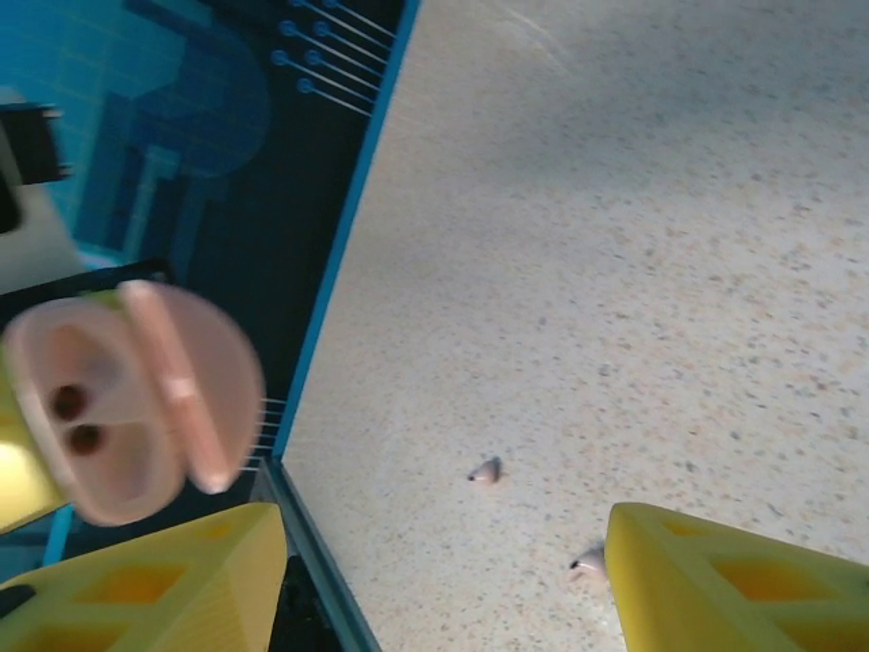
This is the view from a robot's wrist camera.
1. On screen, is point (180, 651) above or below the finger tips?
below
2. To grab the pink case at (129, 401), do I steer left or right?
left
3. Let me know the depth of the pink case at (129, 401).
4.0 inches
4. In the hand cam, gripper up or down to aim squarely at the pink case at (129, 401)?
up
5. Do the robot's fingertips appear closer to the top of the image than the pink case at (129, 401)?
no
